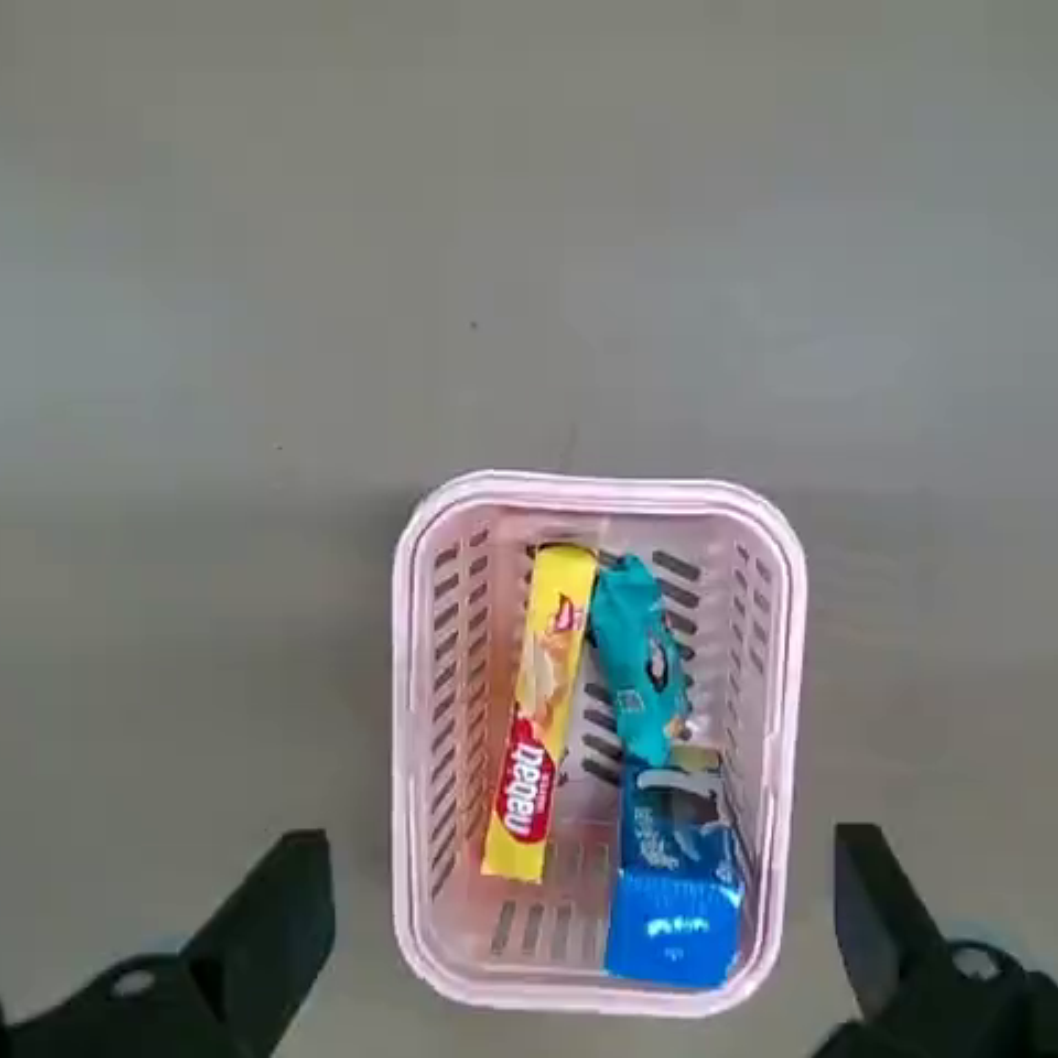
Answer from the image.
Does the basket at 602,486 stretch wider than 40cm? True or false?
false

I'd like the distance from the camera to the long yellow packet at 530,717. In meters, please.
0.48m

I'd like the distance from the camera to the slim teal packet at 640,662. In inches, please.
20in

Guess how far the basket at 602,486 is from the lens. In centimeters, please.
40cm

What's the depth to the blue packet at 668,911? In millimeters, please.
402mm

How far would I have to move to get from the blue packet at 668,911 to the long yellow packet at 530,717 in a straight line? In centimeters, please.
13cm

